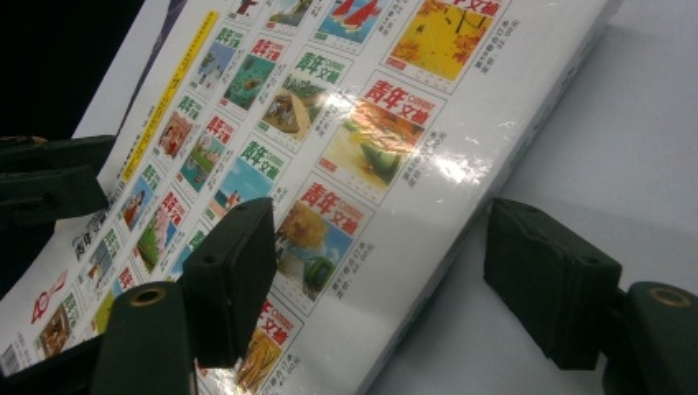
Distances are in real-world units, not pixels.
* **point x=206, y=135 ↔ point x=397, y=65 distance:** 9.3 cm
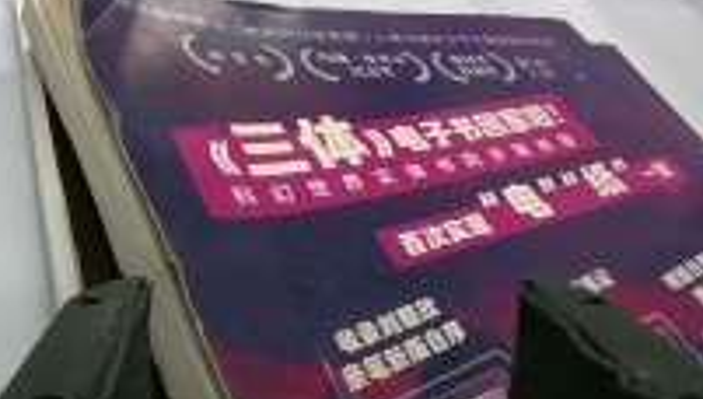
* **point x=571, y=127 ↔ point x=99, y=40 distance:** 13.9 cm
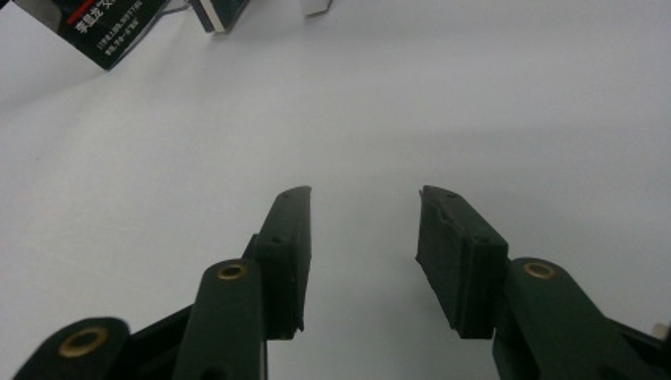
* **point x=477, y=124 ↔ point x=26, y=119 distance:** 35.7 cm
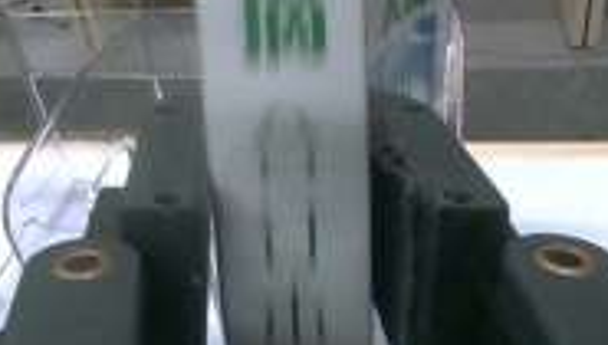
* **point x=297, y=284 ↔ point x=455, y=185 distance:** 2.1 cm
